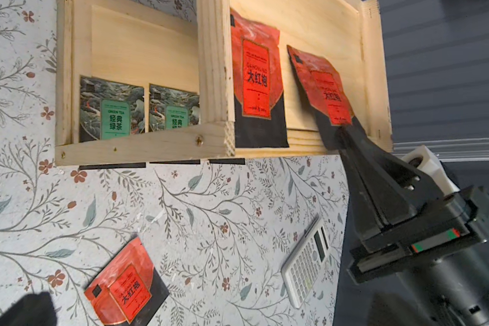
The lateral correction needed for the end red tea bag at pixel (126, 293) is to the left.
For the fingertips to be even with the end red tea bag at pixel (126, 293), the arm must advance nineteen centimetres.
